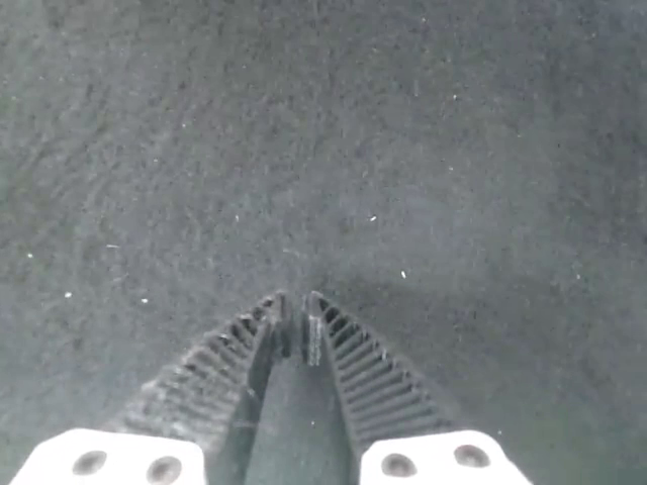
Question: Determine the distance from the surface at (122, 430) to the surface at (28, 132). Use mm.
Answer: Straight line: 99 mm.

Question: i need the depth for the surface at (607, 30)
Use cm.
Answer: It's roughly 14.0 cm from the lens.

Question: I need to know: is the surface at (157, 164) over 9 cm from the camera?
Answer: Yes.

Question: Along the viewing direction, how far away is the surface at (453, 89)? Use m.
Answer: 0.139 m from the camera.

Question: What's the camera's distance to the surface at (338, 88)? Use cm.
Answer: It's 13.8 cm away.

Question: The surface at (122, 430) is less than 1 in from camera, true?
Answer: No.

